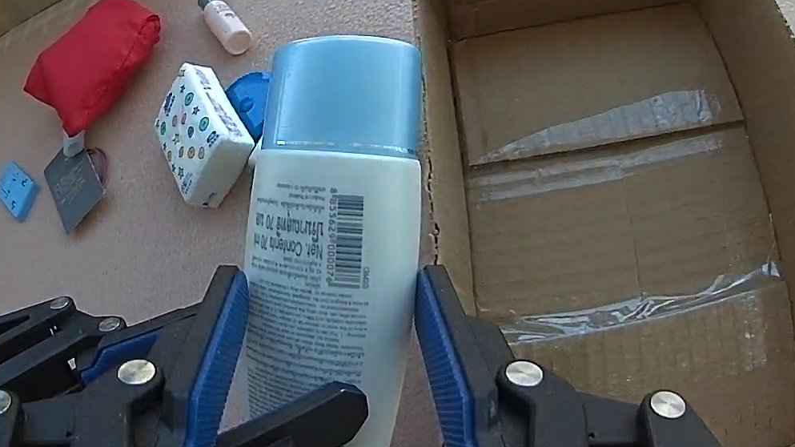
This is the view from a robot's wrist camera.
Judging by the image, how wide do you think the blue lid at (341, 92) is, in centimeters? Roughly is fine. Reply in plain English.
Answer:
The blue lid at (341, 92) has a width of 4 centimeters.
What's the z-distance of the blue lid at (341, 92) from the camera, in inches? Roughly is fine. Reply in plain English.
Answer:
The distance between the lens and the blue lid at (341, 92) is 5 inches.
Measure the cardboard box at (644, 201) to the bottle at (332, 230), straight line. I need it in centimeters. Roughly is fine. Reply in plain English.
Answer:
The cardboard box at (644, 201) and the bottle at (332, 230) sit about 17 centimeters from each other.
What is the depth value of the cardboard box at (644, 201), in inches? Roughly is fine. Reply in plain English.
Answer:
The distance between the lens and the cardboard box at (644, 201) is 8 inches.
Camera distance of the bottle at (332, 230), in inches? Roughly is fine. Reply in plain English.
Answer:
From the viewpoint of this photo, the bottle at (332, 230) is 4 inches away.
